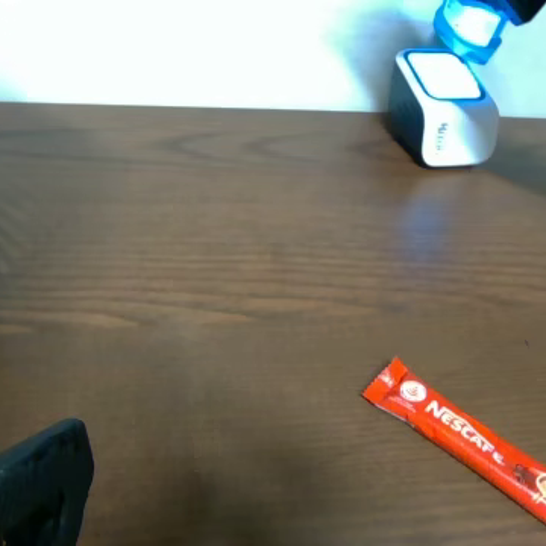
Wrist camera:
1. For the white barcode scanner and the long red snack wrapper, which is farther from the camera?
The white barcode scanner
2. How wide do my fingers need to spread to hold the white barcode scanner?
Roughly 0.119 m
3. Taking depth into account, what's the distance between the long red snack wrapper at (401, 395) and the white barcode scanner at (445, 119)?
Roughly 0.311 m
